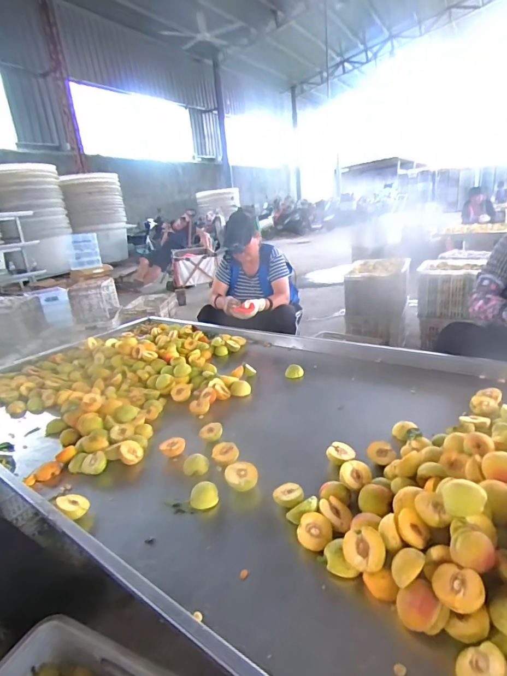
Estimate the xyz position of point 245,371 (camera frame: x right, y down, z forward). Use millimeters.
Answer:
(-30, 125, 1443)

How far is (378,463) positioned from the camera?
2.772ft

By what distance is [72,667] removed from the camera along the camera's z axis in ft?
2.33

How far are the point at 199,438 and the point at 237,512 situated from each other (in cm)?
26.5

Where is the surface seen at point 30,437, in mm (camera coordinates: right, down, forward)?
(-690, 307, 1178)

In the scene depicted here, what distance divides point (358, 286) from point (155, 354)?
61.55 inches

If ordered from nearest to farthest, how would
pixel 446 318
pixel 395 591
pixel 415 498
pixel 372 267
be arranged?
pixel 395 591 < pixel 415 498 < pixel 446 318 < pixel 372 267

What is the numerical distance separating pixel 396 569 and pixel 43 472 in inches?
32.74

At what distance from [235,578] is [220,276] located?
6.314 ft

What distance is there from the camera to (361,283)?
2515 mm

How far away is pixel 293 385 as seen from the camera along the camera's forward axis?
137.0 centimetres

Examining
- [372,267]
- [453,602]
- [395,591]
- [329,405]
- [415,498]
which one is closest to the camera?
[453,602]

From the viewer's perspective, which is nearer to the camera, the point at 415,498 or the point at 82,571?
the point at 415,498

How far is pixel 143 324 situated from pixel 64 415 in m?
1.12

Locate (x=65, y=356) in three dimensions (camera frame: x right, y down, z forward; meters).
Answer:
(-0.896, 0.087, 1.814)

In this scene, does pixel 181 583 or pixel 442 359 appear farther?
pixel 442 359

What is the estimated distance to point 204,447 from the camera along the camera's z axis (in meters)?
1.01

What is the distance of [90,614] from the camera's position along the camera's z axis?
40.83 inches

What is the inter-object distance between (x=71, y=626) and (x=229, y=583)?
33.1cm

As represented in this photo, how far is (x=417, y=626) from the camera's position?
0.52 m

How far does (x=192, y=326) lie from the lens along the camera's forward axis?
2.04 meters

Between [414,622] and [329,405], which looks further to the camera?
[329,405]

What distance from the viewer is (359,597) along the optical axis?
596mm
